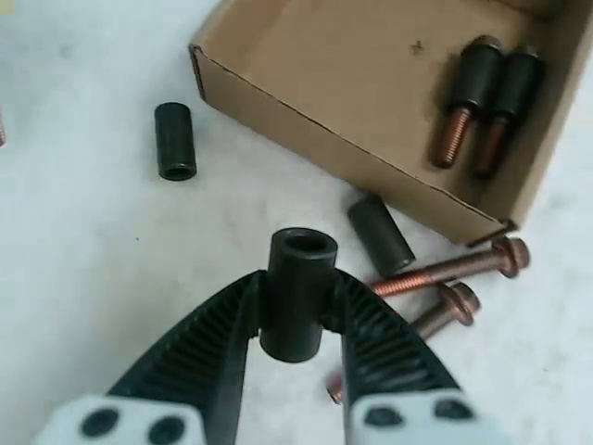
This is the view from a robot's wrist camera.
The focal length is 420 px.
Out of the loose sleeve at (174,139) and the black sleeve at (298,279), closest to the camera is the black sleeve.
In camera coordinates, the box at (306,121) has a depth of 18.0cm.
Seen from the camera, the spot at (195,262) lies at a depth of 20.1cm.
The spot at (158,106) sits 21.1cm from the camera.
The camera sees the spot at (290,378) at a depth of 18.6cm.
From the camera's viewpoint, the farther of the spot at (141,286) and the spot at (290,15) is the spot at (290,15).
